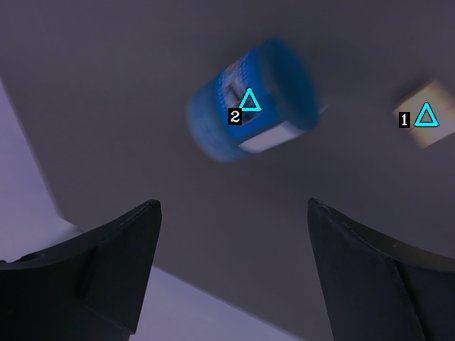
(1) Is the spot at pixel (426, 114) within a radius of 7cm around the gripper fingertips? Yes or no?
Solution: no
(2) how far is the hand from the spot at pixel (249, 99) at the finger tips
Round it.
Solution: approximately 6cm
